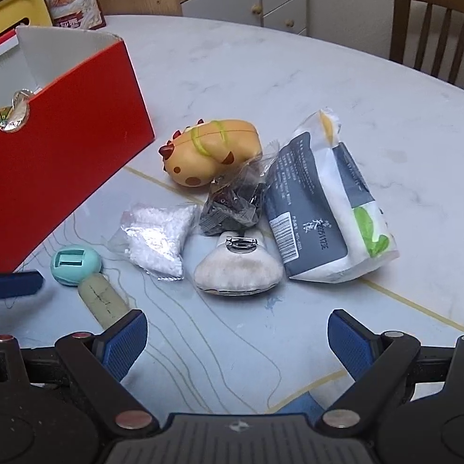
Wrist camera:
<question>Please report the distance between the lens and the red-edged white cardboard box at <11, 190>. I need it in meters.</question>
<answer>0.222 meters</answer>
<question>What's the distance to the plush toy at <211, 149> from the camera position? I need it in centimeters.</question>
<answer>24.8 centimeters</answer>
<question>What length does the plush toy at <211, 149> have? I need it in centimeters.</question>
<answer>7.3 centimeters</answer>
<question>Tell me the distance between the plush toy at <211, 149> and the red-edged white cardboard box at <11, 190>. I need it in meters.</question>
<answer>0.153 meters</answer>
